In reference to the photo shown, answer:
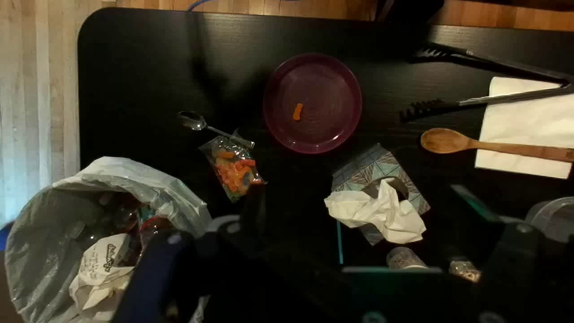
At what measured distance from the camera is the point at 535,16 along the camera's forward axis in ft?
3.892

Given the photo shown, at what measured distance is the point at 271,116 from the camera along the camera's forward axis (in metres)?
0.638

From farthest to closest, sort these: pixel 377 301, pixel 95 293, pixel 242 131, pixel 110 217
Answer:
pixel 242 131 → pixel 110 217 → pixel 95 293 → pixel 377 301

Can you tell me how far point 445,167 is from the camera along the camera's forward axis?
2.034 feet

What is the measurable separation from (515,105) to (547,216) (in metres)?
0.197

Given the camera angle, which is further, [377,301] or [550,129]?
[550,129]

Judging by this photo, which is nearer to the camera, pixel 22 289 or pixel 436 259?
pixel 22 289

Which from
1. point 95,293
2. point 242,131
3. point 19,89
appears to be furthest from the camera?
point 19,89

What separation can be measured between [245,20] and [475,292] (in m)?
0.642

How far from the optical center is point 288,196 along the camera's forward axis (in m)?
0.663

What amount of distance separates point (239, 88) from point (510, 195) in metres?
0.552

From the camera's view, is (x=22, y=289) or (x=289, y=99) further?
(x=289, y=99)

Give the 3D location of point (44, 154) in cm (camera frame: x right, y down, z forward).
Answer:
(-116.2, -4.3, 156.7)

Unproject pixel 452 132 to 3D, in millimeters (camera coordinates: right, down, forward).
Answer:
(301, -57, 604)

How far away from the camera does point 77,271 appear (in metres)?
0.503

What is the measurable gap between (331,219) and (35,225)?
0.480 meters

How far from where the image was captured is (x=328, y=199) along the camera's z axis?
1.663 ft

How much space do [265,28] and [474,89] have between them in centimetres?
40.0

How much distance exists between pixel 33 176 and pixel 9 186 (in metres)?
0.146

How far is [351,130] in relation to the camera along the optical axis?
0.614 m

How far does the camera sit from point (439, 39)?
0.589 metres

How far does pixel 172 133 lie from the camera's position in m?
0.678

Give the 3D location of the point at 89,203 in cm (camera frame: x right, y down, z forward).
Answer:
(-31.6, 6.5, 52.2)
